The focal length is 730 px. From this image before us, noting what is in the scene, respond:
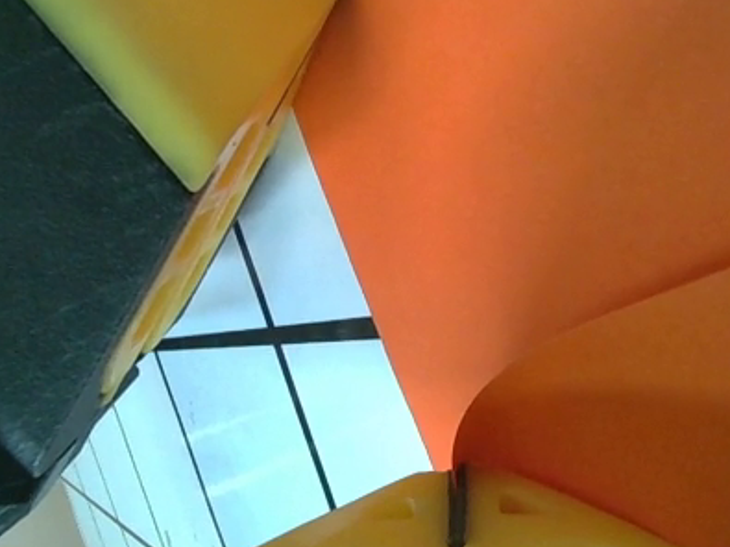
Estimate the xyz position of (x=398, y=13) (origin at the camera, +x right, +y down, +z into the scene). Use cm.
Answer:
(0.4, -3.3, 9.2)

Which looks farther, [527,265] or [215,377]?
[215,377]

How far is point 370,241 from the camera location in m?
0.12

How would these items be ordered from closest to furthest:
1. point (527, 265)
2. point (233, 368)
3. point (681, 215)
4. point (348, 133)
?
point (681, 215) → point (527, 265) → point (348, 133) → point (233, 368)

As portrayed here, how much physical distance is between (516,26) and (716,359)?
1.58 inches

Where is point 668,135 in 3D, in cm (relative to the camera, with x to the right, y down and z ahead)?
(2.8, -1.3, 6.6)

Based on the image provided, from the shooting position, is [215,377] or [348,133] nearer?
[348,133]

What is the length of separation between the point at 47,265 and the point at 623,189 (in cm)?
6.0

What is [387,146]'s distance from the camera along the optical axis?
104 mm

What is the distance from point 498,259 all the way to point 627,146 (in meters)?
0.03

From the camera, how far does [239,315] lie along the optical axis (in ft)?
0.57

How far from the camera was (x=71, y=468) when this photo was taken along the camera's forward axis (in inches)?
21.00

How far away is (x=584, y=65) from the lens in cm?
7.1

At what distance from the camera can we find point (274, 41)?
0.09 m

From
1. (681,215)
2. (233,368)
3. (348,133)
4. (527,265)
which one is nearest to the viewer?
(681,215)

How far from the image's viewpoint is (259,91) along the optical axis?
83 mm

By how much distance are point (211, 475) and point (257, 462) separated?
48 mm

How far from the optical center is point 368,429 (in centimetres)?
13.6

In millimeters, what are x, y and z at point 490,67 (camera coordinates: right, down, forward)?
(14, -24, 82)

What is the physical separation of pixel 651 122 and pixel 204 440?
0.632 ft

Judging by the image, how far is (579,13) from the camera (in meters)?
0.07

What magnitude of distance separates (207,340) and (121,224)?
123 mm

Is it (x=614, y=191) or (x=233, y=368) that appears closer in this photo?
(x=614, y=191)
